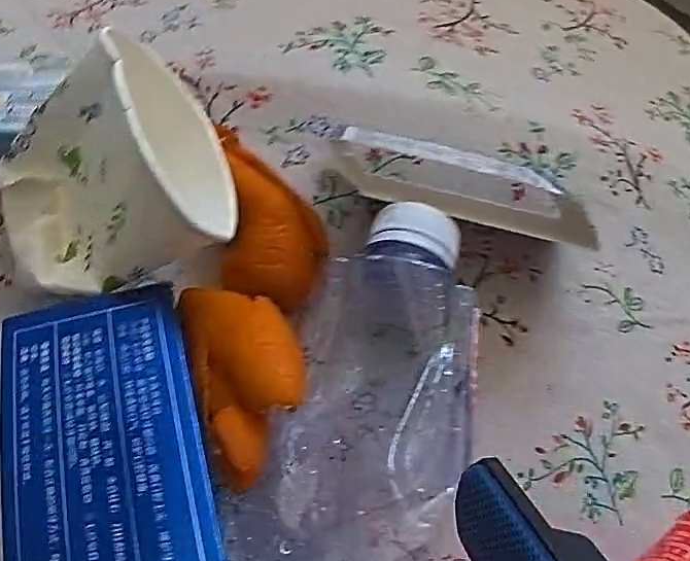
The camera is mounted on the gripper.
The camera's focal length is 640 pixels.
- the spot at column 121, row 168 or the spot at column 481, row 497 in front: The spot at column 481, row 497
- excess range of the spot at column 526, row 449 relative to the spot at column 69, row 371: 2 inches
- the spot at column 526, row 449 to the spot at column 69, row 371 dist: 6 inches
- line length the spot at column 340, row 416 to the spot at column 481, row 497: 3 inches
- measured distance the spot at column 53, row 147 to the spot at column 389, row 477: 6 inches
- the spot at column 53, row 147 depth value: 8 inches
